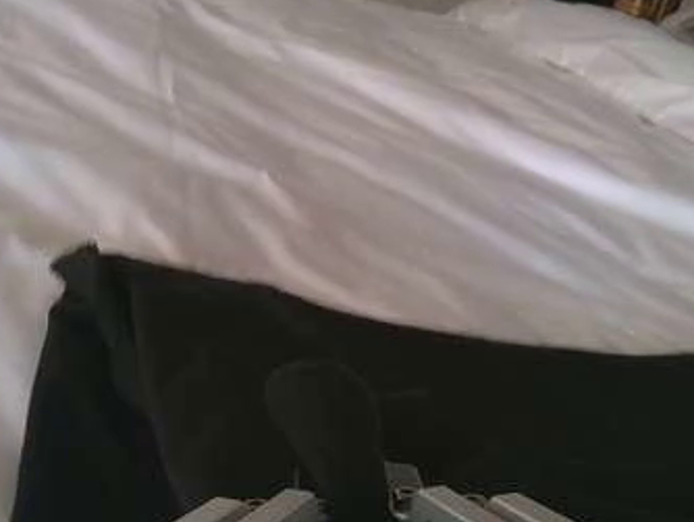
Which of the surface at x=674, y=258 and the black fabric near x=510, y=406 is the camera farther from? surface at x=674, y=258
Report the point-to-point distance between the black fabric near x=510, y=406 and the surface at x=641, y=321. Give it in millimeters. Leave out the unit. 213
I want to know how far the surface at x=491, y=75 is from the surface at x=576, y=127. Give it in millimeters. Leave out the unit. 204
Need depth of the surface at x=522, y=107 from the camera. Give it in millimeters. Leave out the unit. 922
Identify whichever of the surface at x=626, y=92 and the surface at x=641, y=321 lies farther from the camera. surface at x=626, y=92
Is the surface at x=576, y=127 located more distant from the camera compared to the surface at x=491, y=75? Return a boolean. false
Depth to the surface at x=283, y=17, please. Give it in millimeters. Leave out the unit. 1089
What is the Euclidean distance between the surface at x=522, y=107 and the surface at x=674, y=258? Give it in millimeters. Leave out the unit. 300
